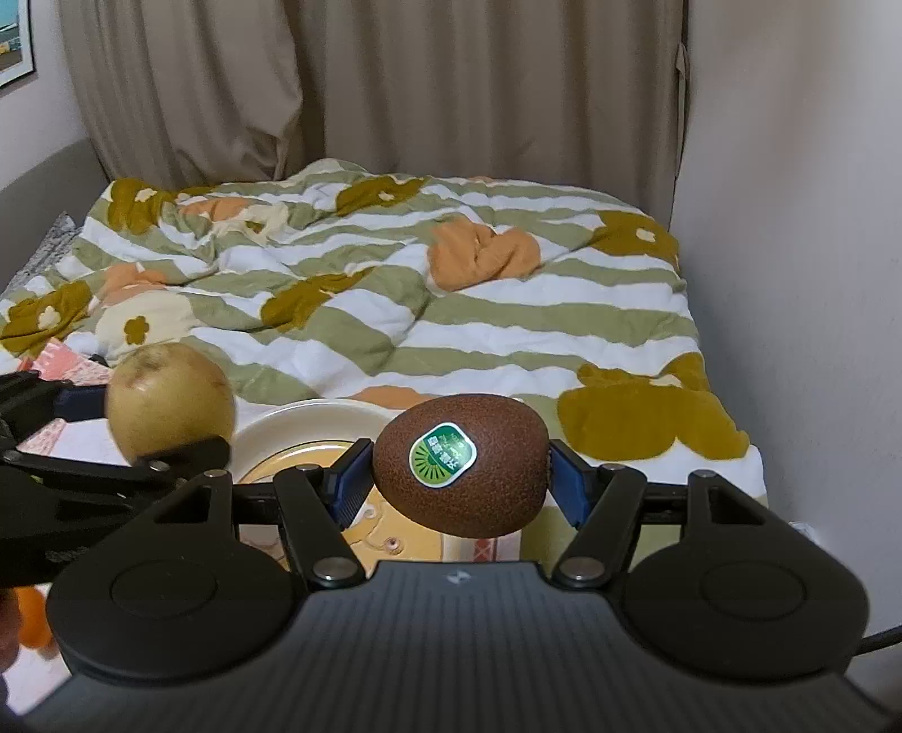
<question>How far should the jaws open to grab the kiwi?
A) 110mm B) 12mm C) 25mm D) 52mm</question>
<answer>D)</answer>
